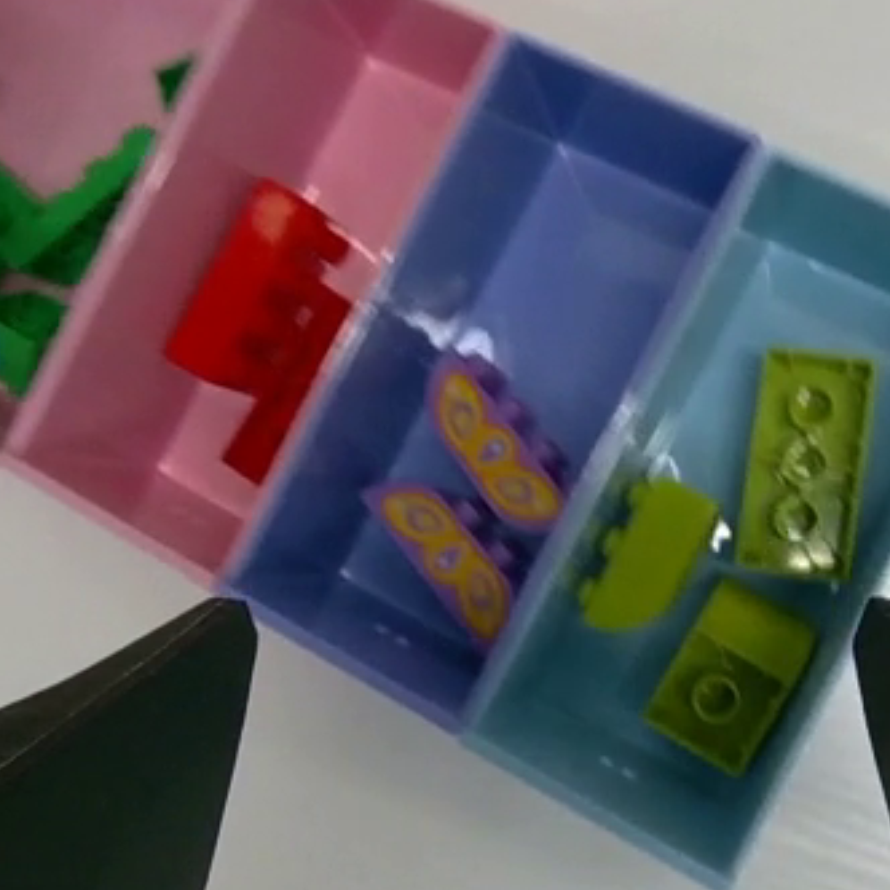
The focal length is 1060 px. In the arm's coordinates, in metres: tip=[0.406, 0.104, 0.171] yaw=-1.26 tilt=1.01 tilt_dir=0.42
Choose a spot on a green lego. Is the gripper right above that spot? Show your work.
Green lego: at (722, 695)
Where the gripper would land: (651, 619)
Gap right in the picture ≈ 0.018 m
Gap up in the picture ≈ -0.022 m
Picture right, in the arm's axes = (cos(yaw), sin(yaw)) = (cos(-1.26), sin(-1.26)) = (0.306, -0.952)
Picture up, in the arm's axes = (-sin(yaw), cos(yaw)) = (0.952, 0.306)
Move = gap right × picture right + gap up × picture up = 0.018 × (0.306, -0.952) + (-0.022) × (0.952, 0.306) = (-0.015, -0.024) m
Target = tip + move = (0.406, 0.104) + (-0.015, -0.024) = (0.391, 0.080) m
Length of the move = √((-0.015)² + (-0.024)²) = 0.028 m
Lined up (within 0.02 m)? 0.028 ≥ 0.02, so no
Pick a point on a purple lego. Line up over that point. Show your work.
Purple lego: at (518, 470)
Where the gripper would land: (651, 619)
Gap right in the picture ≈ -0.037 m
Gap up in the picture ≈ 0.042 m
Picture right, in the arm's axes = (cos(yaw), sin(yaw)) = (cos(-1.26), sin(-1.26)) = (0.306, -0.952)
Picture up, in the arm's axes = (-sin(yaw), cos(yaw)) = (0.952, 0.306)
Move = gap right × picture right + gap up × picture up = -0.037 × (0.306, -0.952) + 0.042 × (0.952, 0.306) = (0.029, 0.048) m
Target = tip + move = (0.406, 0.104) + (0.029, 0.048) = (0.435, 0.152) m
Length of the move = √(0.029² + 0.048²) = 0.056 m
Lined up before the move (within 0.02 m)? 0.056 ≥ 0.02, so no
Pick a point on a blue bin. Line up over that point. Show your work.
Blue bin: at (829, 269)
Where the gripper would land: (651, 619)
Gap right in the picture ≈ 0.054 m
Gap up in the picture ≈ 0.106 m
Picture right, in the arm's axes = (cos(yaw), sin(yaw)) = (cos(-1.26), sin(-1.26)) = (0.306, -0.952)
Picture up, in the arm's axes = (-sin(yaw), cos(yaw)) = (0.952, 0.306)
Move = gap right × picture right + gap up × picture up = 0.054 × (0.306, -0.952) + 0.106 × (0.952, 0.306) = (0.117, -0.019) m
Target = tip + move = (0.406, 0.104) + (0.117, -0.019) = (0.523, 0.085) m
Length of the move = √(0.117² + (-0.019)²) = 0.119 m
Lined up before the move (within 0.02 m)? 0.119 ≥ 0.02, so no
